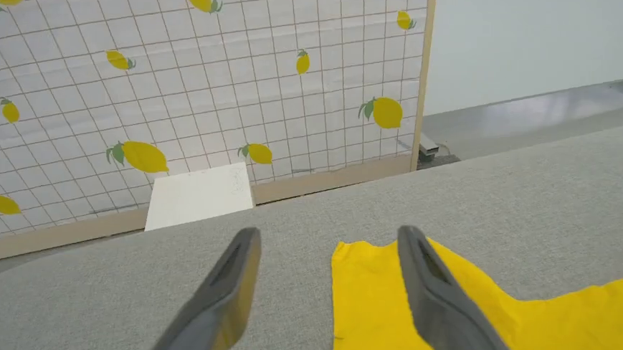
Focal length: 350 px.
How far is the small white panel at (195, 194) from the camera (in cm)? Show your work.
True size ~ 22.2 cm
Edges: (149, 204), (249, 184)
Size in the image = sqrt((249 - 149)**2 + (204 - 184)**2) = 102 px
Distance from the camera = focal length * true size / size in the image = 350 * 22.2 / 102 = 76.2 cm
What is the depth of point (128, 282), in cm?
30.2
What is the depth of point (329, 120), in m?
0.846
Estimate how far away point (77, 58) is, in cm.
63.3
